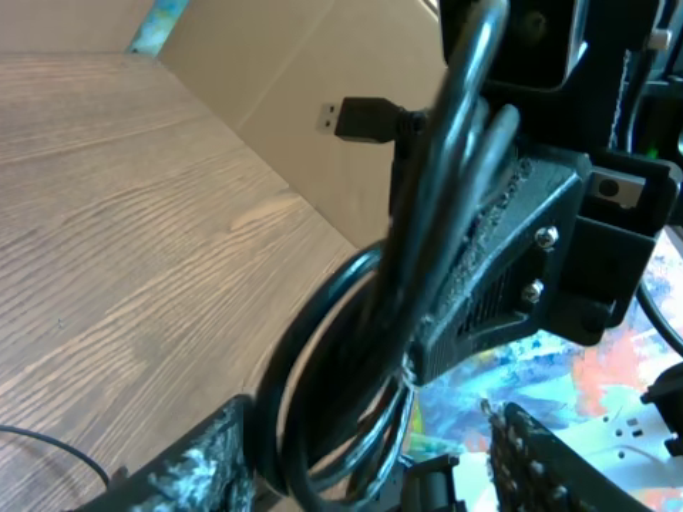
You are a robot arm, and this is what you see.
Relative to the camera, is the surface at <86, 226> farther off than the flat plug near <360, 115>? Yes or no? yes
